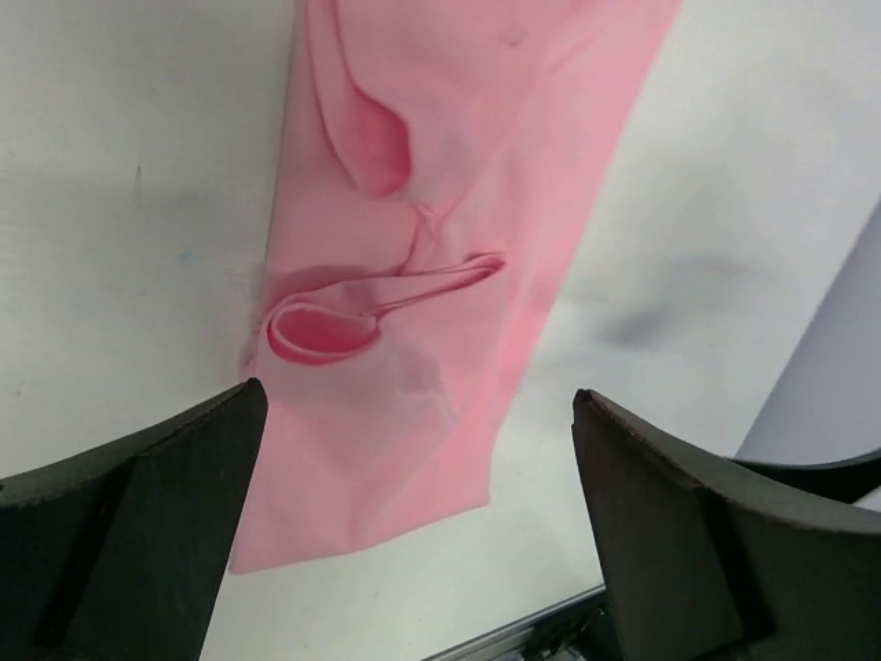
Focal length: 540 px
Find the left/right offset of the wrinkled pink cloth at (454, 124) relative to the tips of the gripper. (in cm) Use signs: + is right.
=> 1.2
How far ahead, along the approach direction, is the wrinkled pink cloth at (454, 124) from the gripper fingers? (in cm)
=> 16.5
